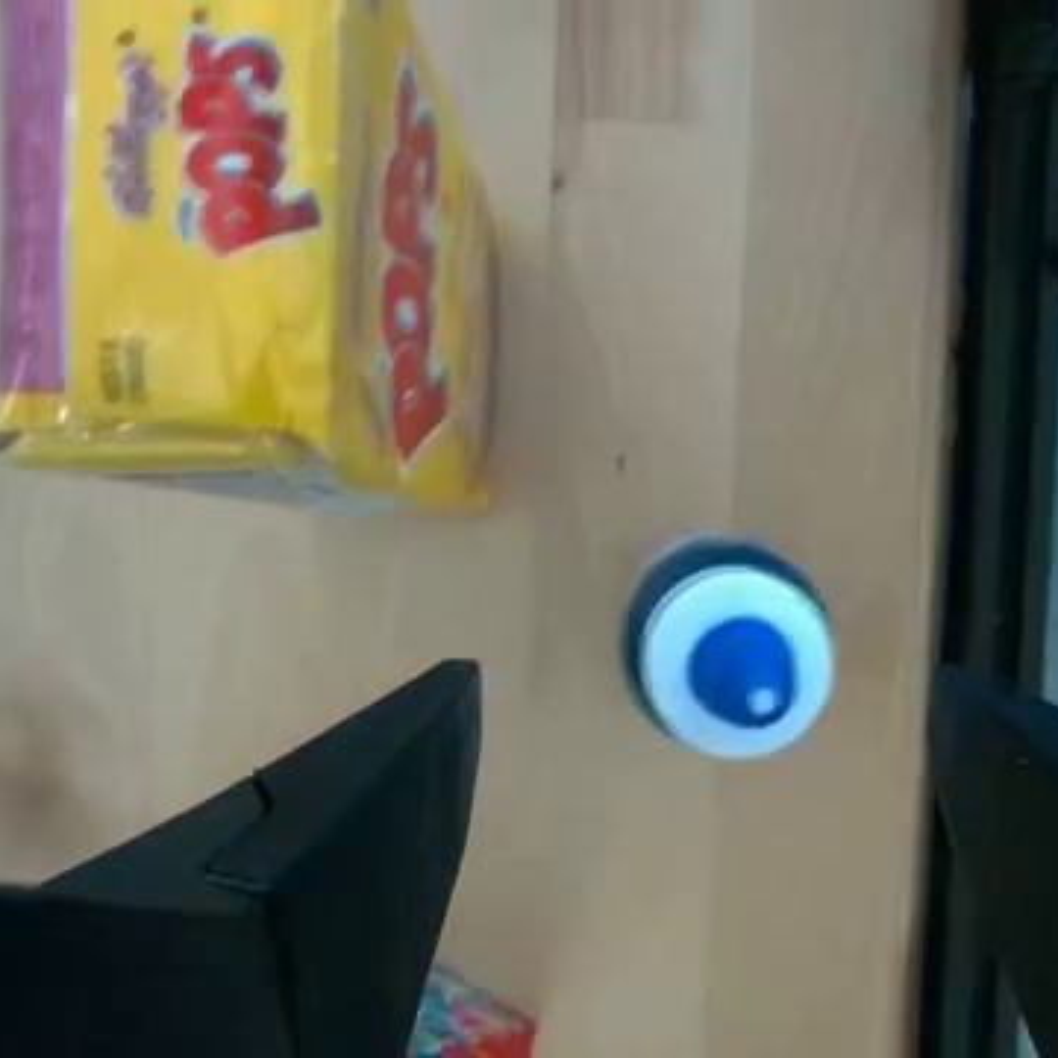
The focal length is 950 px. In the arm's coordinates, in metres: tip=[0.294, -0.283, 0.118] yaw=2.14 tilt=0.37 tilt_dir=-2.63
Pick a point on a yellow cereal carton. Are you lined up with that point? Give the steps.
Yellow cereal carton: pixel (239, 251)
Going straight down, the gripper lands at: (683, 676)
Gap right in the image ≈ -0.052 m
Gap up in the image ≈ 0.051 m
Image right, in the arm's axes = (cos(yaw), sin(yaw)) = (cos(2.14), sin(2.14)) = (-0.539, 0.842)
Image up, in the arm's axes = (-sin(yaw), cos(yaw)) = (-0.842, -0.539)
Move = gap right × image right + gap up × image up = -0.052 × (-0.539, 0.842) + 0.051 × (-0.842, -0.539) = (-0.015, -0.071) m
New position = tip + move = (0.294, -0.283) + (-0.015, -0.071) = (0.279, -0.354) m
Length of the move = √((-0.015)² + (-0.071)²) = 0.073 m
Lined up (within 0.02 m)? 0.073 ≥ 0.02, so no
